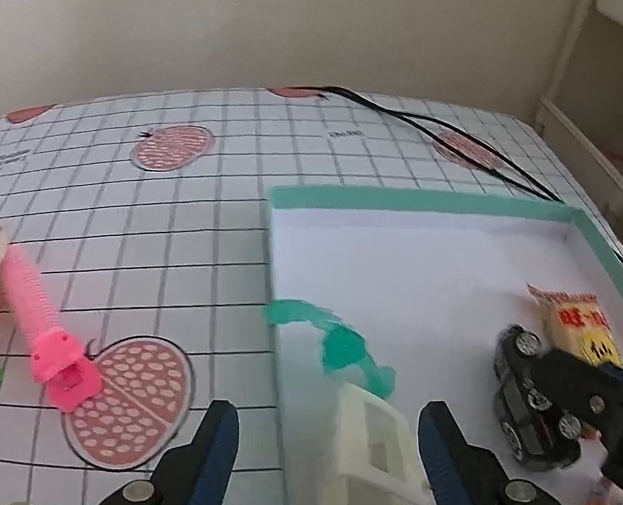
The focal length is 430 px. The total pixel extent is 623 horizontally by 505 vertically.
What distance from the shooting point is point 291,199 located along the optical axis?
241mm

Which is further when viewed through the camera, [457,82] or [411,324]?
[457,82]

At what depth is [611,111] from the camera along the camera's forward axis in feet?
1.607

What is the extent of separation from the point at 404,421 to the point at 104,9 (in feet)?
1.614

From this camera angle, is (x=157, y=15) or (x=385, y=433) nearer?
(x=385, y=433)

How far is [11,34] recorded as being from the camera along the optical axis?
1.190ft

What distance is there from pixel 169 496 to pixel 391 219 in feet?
0.706

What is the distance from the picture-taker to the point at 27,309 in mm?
170

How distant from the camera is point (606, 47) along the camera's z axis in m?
0.421

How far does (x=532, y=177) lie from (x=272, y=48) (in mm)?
312

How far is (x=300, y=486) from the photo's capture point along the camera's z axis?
149 millimetres

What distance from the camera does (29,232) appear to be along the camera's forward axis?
0.239 m

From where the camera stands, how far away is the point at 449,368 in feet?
0.636

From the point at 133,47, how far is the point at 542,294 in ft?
1.554

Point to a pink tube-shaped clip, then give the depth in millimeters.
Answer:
(45,331), 161 millimeters

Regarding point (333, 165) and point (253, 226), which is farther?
point (333, 165)

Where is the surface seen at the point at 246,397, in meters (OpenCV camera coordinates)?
(-0.029, 0.064, 0.178)

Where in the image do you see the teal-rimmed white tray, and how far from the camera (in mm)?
[396, 197], 251 mm

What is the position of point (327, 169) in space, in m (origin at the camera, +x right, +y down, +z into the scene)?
(0.011, -0.061, 0.308)

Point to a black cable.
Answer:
(465, 153)
